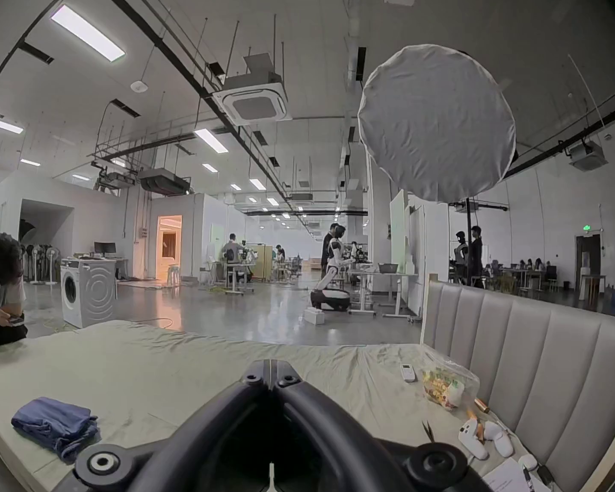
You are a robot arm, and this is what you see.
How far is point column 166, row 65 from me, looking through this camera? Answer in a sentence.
The photo places point column 166, row 65 at a depth of 3.82 m.
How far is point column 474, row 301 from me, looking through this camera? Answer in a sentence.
The photo places point column 474, row 301 at a depth of 0.75 m.
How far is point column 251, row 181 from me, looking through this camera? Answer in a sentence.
The photo places point column 251, row 181 at a depth of 7.81 m.
